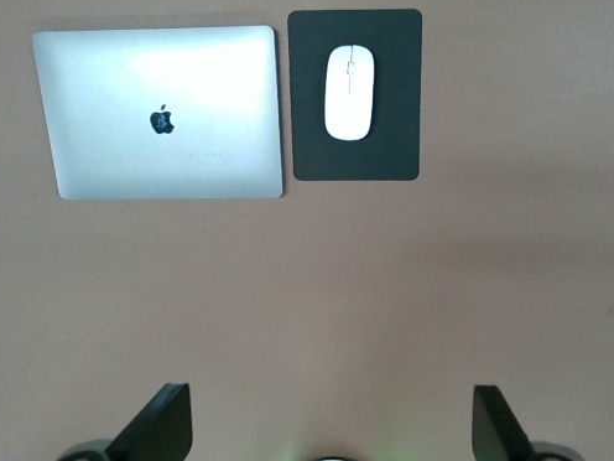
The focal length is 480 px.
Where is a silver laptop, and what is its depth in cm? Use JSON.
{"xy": [157, 112], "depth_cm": 61.0}
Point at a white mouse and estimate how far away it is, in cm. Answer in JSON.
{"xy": [350, 65], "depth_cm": 57.3}
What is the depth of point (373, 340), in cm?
68.7
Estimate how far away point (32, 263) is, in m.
0.67
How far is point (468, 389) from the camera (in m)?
0.70
